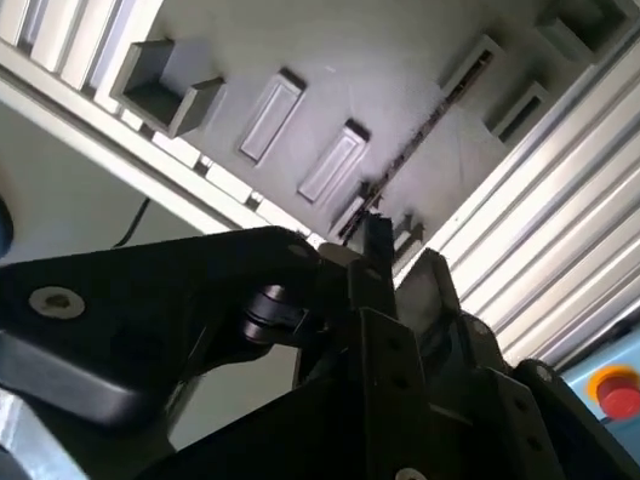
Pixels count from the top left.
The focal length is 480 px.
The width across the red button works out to one inch.
